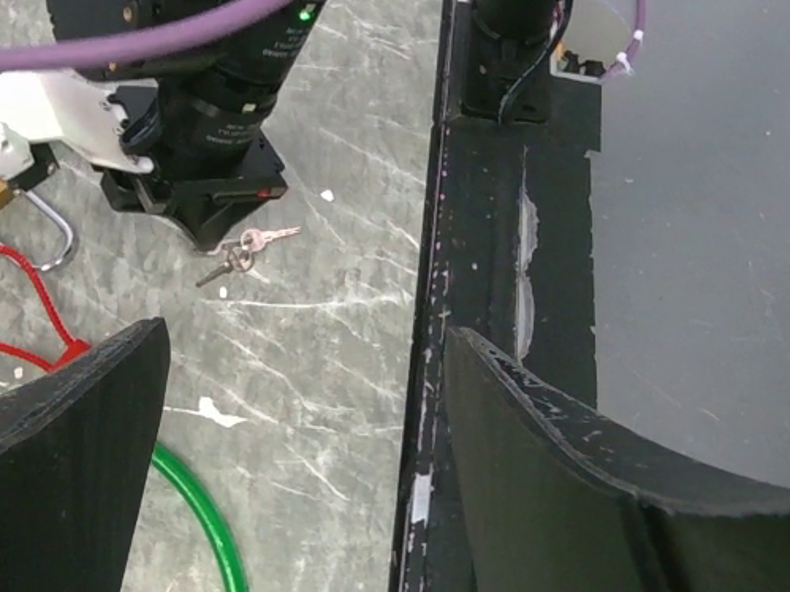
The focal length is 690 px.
> How much approach distance remains between the fingertips and the key seen at <254, 239>?
24.0 cm
> lateral delta fingertips to the key seen at <254, 239>
Left by 5.4 cm
